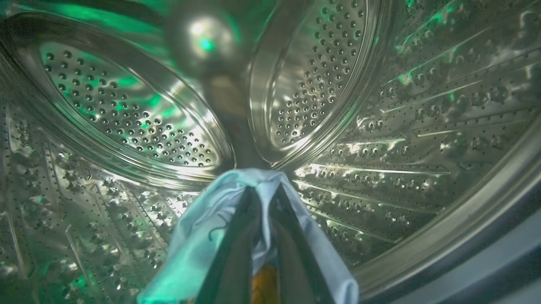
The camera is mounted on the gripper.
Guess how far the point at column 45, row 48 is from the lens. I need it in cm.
22.7
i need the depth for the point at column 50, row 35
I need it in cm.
22.7
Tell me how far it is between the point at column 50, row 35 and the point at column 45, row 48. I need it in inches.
0.6
